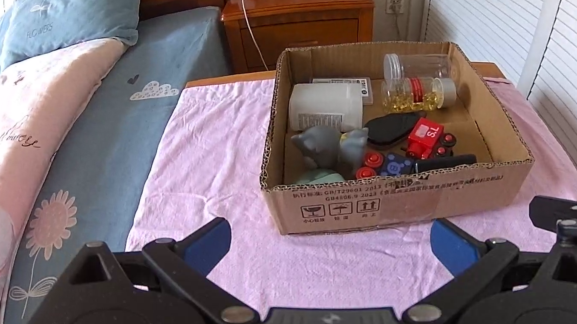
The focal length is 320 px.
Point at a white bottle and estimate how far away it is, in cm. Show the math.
Position in the image: (335, 104)
Edge pixels: (288, 107), (362, 107)
Span in pixels = 362 - 288 = 74 px
Physical span ≈ 8.1 cm
Distance from the camera = focal length * physical span / span in pixels = 320 * 8.1 / 74 = 35.0 cm
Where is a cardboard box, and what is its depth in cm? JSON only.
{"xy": [484, 130], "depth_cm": 35.4}
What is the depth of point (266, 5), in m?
0.895
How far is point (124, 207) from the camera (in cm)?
42.0
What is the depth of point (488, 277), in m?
0.071
